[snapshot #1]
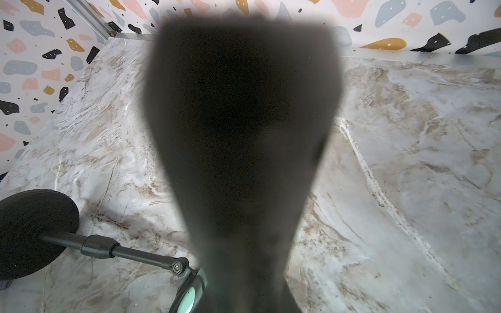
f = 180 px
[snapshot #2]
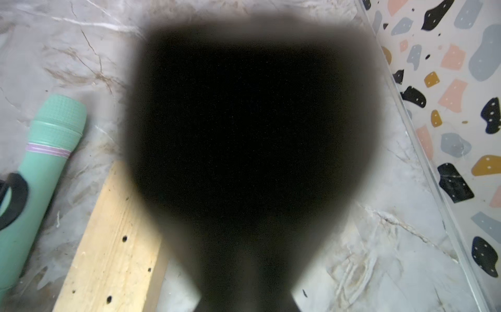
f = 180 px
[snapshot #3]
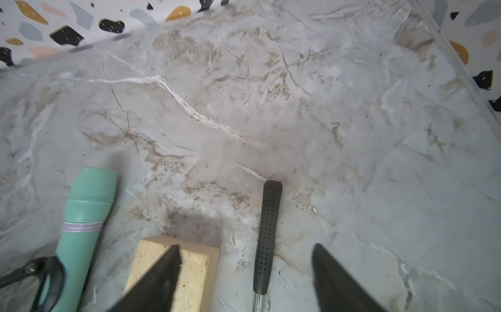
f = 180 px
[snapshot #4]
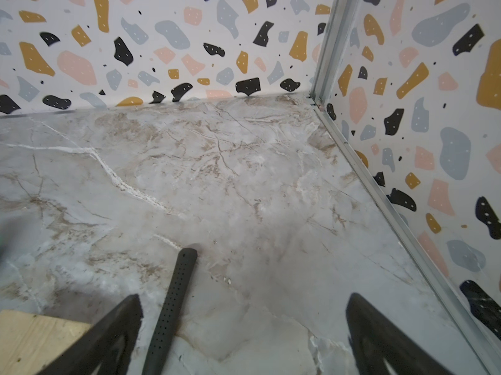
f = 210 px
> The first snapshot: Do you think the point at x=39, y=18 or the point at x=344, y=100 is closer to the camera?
point at x=344, y=100
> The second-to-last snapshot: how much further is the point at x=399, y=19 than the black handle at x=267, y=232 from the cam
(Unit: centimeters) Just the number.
7.1
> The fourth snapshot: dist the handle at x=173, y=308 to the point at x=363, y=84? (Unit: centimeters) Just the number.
44.3
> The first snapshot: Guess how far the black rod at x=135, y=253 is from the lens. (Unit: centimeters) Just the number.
22.3
